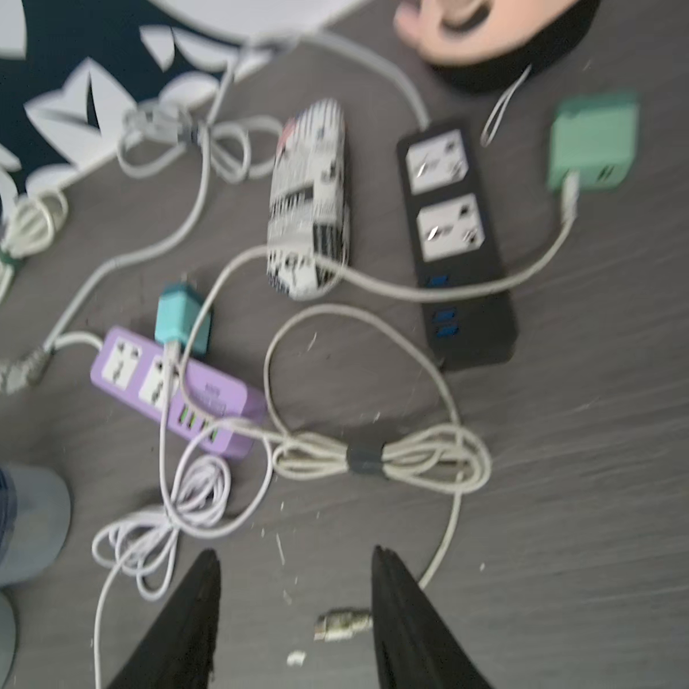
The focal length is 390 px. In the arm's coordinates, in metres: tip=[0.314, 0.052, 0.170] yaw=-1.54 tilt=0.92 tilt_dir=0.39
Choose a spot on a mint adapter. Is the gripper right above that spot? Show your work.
Mint adapter: pixel (596, 143)
Spot straight below the gripper: (418, 536)
Gap right in the image: about 0.128 m
Gap up in the image: about 0.204 m
Image right, in the arm's axes = (cos(yaw), sin(yaw)) = (cos(-1.54), sin(-1.54)) = (0.031, -1.000)
Image up, in the arm's axes = (-sin(yaw), cos(yaw)) = (1.000, 0.031)
Move = gap right * image right + gap up * image up = 0.128 * (0.031, -1.000) + 0.204 * (1.000, 0.031) = (0.208, -0.122) m
New position = tip + move = (0.314, 0.052) + (0.208, -0.122) = (0.522, -0.070) m
Length of the move = sqrt(0.208^2 + (-0.122)^2) = 0.241 m
Lined up (within 0.02 m)? 0.241 >= 0.02, so no
